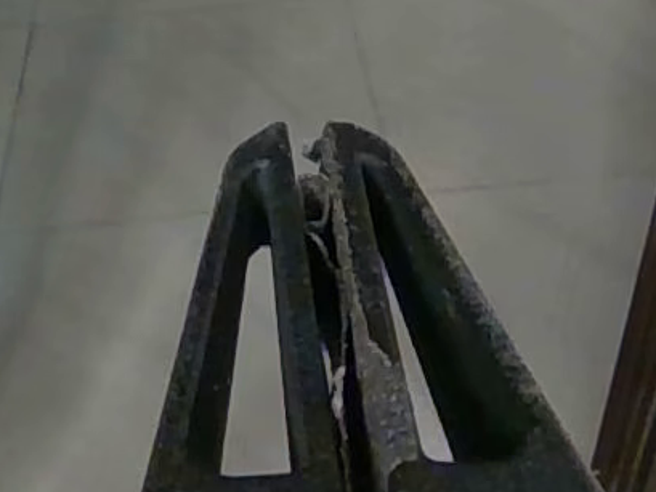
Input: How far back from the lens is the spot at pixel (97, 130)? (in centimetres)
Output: about 172.2 centimetres
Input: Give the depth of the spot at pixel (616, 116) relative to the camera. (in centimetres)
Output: about 174.2 centimetres
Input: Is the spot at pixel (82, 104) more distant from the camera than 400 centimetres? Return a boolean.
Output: false
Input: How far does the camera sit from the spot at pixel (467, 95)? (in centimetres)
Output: about 178.4 centimetres
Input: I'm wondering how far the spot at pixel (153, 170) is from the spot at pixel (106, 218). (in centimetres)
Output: about 12.2 centimetres
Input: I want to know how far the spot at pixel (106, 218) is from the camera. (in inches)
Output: about 62.2 inches
